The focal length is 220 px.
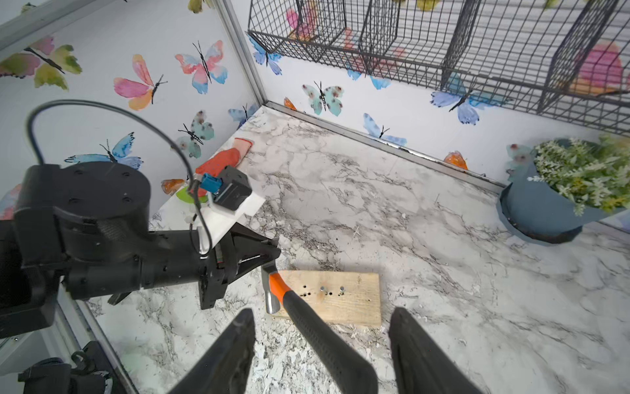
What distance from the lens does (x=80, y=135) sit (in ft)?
1.619

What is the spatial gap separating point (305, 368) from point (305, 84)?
25.93 inches

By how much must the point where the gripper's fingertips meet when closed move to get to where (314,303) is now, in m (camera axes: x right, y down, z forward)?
(-0.004, 0.131, 0.305)

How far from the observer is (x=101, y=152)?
0.533 m

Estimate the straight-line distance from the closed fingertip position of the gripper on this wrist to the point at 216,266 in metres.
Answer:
0.167

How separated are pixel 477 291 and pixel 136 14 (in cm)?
87.9

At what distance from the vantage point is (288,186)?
59.3 cm

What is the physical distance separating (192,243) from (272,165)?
43.0 centimetres

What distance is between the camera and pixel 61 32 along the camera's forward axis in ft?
1.368

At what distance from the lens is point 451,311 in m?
0.394

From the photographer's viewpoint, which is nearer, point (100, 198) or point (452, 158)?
point (100, 198)

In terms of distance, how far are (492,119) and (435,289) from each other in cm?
33.4

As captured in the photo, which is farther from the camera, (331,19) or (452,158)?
(452,158)

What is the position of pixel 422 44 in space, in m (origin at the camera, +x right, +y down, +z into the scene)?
(0.201, -0.269, 0.420)

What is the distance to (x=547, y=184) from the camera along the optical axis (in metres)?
0.347

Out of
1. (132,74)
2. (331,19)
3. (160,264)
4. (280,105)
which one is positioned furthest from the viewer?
(280,105)

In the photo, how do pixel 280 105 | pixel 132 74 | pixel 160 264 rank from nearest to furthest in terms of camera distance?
pixel 160 264, pixel 132 74, pixel 280 105

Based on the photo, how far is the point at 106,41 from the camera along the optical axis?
1.532 ft

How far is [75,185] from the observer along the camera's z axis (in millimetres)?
144

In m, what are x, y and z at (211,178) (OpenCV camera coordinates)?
(-0.096, -0.014, 0.201)

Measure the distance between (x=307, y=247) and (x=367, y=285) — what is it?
0.153 meters

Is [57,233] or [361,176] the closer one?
[57,233]

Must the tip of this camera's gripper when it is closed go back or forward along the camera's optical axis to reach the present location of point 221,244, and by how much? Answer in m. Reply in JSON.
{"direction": "forward", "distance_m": 0.143}

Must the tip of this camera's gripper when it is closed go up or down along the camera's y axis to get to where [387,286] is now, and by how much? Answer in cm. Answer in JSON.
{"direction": "down", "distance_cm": 11.5}

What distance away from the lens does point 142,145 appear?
59.7cm

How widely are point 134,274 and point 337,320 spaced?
0.308 metres

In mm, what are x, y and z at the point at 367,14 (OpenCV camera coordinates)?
(99, -323, 423)
